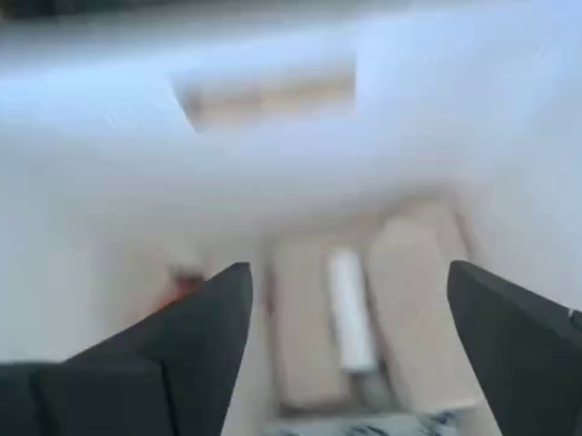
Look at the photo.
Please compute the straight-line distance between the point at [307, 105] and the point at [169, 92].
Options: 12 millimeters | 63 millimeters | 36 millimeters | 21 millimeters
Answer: 63 millimeters
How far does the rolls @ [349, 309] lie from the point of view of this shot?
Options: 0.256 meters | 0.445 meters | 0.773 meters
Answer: 0.256 meters
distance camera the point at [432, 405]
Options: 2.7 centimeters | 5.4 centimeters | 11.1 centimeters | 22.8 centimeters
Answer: 22.8 centimeters
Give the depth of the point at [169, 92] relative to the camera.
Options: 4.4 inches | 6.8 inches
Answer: 6.8 inches
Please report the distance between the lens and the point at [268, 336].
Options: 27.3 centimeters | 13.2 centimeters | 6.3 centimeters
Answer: 27.3 centimeters
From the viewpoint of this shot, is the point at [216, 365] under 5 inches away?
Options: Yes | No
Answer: Yes
